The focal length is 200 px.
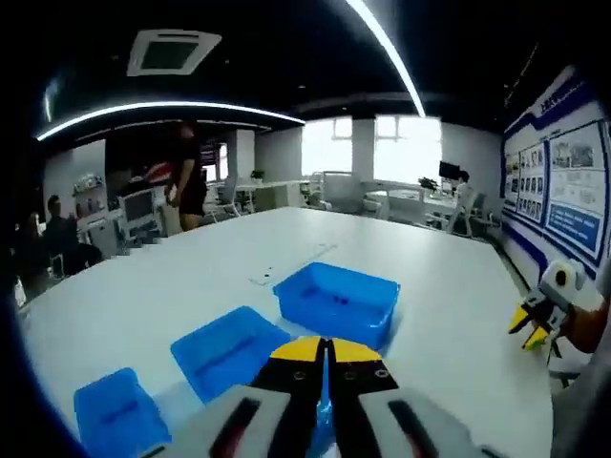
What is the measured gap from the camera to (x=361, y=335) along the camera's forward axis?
23.3 centimetres

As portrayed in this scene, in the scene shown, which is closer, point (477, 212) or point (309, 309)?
point (309, 309)

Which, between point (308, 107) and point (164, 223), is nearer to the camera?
point (164, 223)

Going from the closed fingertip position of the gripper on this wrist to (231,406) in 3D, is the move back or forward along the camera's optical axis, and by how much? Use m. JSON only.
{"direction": "back", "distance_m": 0.080}

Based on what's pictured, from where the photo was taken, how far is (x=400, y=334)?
26.5cm

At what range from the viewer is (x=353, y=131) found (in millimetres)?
4127

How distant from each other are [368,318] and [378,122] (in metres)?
4.791

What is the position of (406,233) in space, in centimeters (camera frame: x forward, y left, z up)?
(75.8, -34.8, 5.9)

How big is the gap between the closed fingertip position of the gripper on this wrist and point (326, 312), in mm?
131

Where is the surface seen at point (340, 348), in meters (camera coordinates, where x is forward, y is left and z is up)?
(0.095, -0.011, -0.053)

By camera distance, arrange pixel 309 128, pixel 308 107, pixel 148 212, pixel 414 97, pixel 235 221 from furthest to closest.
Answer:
pixel 309 128 > pixel 308 107 > pixel 414 97 > pixel 148 212 > pixel 235 221

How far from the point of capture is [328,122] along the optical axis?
4.210 m

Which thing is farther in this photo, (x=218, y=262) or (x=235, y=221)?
(x=235, y=221)

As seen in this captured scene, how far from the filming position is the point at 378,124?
12.583 ft

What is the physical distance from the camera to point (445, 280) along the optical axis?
1.343 feet

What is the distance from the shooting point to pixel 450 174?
3.206 meters

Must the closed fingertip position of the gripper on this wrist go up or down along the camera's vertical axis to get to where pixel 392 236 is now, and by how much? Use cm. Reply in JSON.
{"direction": "up", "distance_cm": 9.4}

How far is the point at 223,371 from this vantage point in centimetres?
19.0

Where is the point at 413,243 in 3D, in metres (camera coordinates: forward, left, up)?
(0.643, -0.325, 0.014)

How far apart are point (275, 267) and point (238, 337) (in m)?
0.247

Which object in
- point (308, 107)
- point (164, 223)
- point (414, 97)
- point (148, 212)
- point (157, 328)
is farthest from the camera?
point (308, 107)

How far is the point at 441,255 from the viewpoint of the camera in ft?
1.805

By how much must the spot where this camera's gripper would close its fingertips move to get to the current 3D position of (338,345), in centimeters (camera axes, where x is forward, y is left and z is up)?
(-2.5, -1.3, -0.2)

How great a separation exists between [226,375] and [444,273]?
50.5cm

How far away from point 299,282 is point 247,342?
0.136m

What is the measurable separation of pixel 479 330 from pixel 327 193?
77.15 inches

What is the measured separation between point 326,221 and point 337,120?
4420 millimetres
